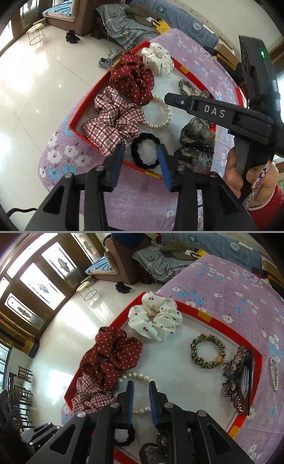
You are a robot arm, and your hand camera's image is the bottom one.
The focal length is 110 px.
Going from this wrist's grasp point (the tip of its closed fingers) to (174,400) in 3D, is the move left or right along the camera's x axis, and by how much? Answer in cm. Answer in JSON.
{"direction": "right", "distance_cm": 4.7}

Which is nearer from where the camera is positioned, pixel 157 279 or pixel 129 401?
pixel 129 401

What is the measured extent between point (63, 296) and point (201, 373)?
3.489m

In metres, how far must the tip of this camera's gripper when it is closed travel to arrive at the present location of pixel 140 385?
0.031

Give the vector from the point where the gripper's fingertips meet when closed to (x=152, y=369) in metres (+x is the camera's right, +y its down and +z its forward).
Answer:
(0.017, -0.015, 0.034)

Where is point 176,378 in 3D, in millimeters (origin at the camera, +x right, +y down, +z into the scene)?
(53, 33, 150)

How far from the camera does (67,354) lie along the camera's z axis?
58.21 inches

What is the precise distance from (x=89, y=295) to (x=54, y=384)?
6.305 feet

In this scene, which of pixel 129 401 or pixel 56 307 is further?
pixel 56 307

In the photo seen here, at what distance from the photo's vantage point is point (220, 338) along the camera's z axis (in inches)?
5.80

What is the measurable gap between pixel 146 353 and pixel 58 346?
2.179 metres

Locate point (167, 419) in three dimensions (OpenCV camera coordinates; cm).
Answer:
(1.9, 4.6, 6.7)

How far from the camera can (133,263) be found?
1179mm

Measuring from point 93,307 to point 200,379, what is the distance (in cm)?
199.3

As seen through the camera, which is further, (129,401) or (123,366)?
(123,366)

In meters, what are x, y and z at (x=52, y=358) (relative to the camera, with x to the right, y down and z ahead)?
(-1.682, 0.060, 1.610)

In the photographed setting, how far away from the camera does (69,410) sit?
0.602 feet

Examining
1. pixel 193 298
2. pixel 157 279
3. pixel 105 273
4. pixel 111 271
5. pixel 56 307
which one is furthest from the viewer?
pixel 56 307

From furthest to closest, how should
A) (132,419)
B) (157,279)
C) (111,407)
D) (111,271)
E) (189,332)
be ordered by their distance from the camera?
(111,271), (157,279), (189,332), (132,419), (111,407)

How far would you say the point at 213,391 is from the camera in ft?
0.421

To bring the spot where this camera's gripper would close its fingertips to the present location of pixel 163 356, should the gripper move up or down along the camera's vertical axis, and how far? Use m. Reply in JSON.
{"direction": "up", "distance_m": 0.035}

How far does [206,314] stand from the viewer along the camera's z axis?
0.146 metres

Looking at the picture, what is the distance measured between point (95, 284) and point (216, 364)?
2.831m

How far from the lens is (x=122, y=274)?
137.3 cm

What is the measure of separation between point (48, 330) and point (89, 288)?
1.601m

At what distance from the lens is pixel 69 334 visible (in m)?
1.645

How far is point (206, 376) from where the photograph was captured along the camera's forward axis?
13.9 centimetres
